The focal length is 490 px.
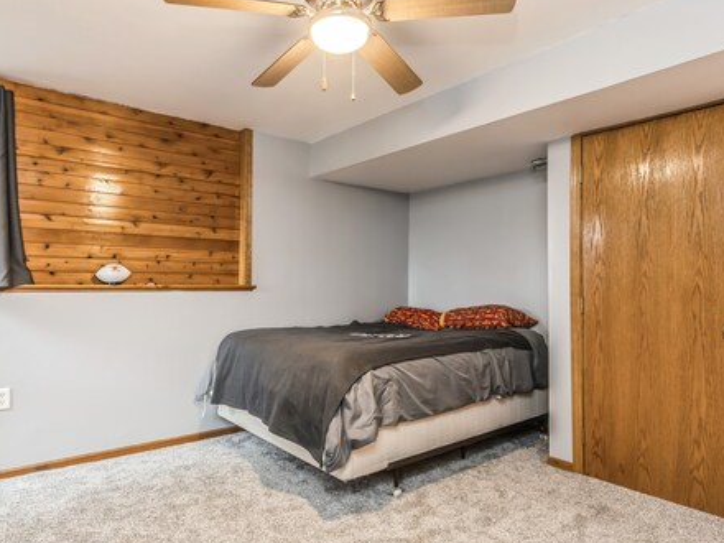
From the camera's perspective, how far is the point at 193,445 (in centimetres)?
330

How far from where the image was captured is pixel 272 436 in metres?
2.82

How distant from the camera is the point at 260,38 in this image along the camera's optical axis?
2368 mm

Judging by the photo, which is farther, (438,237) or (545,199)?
(438,237)

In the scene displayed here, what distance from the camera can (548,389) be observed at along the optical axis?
3205 millimetres

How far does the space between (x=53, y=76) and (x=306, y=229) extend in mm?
2025

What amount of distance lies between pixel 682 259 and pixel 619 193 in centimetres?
48

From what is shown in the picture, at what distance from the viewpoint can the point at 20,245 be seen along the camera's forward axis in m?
2.70

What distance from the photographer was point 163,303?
3.28 metres

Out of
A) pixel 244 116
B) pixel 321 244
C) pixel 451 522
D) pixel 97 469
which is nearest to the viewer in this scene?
pixel 451 522

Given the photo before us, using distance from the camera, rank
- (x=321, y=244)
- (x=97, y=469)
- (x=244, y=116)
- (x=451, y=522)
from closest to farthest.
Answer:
(x=451, y=522)
(x=97, y=469)
(x=244, y=116)
(x=321, y=244)

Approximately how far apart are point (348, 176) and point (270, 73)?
1.93 metres

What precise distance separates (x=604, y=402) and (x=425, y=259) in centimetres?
227

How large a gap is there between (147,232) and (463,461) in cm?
255

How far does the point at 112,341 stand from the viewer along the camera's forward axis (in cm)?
306

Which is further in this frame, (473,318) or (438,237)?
(438,237)

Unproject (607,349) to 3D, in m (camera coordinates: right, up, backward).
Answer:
(1.37, -0.44, -2.82)

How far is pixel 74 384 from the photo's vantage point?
2.92 meters

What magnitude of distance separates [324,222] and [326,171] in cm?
48

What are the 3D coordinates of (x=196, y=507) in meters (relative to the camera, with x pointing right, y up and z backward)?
(-0.81, -1.15, -2.33)

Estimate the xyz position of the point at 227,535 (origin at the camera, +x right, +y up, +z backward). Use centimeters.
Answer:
(-58, -114, -207)

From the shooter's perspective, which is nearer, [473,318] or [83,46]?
[83,46]

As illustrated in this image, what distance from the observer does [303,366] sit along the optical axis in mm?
2548
